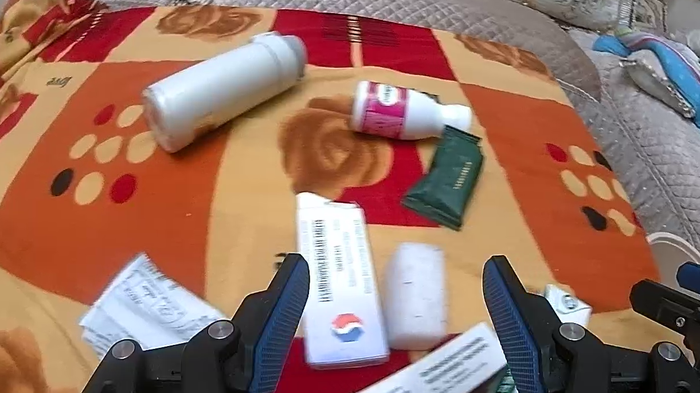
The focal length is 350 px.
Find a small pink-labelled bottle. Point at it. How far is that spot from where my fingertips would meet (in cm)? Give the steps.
Where the fingertips would meet: pixel (395, 270), depth ≈ 13.1 cm
Small pink-labelled bottle: pixel (401, 110), depth ≈ 30.9 cm
Forward = object depth - fingertip depth = 30.9 - 13.1 = 17.8 cm
Right of the fingertips ≈ 0.5 cm
Down from the fingertips ≈ -9.4 cm
Distance = √(forward² + right² + down²) = √(17.8² + 0.5² + (-9.4)²) = 20.1 cm
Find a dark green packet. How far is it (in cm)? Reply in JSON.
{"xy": [446, 182], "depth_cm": 28.6}
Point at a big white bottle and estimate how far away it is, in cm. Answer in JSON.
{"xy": [223, 90], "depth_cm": 27.6}
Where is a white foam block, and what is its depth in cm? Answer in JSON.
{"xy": [418, 297], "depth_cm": 18.7}
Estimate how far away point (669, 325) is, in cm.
12.4
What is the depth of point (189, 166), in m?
0.268
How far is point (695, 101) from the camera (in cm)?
80.4
